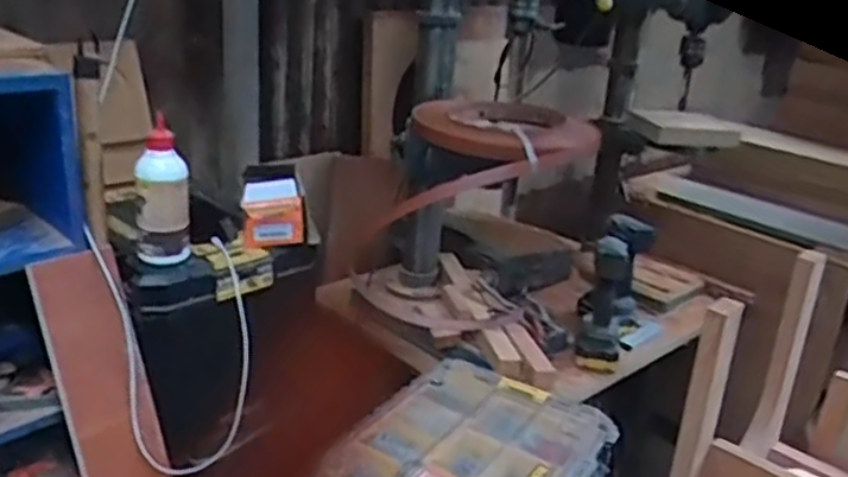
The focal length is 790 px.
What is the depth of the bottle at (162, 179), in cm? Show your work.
Endpoints: (161, 111), (163, 265)
True span ≈ 21.7 cm
Apparent span = √((163 - 161)² + (265 - 111)²) = 154 px
Distance from the camera = focal length × true span / apparent span = 790 × 21.7 / 154 = 111.3 cm
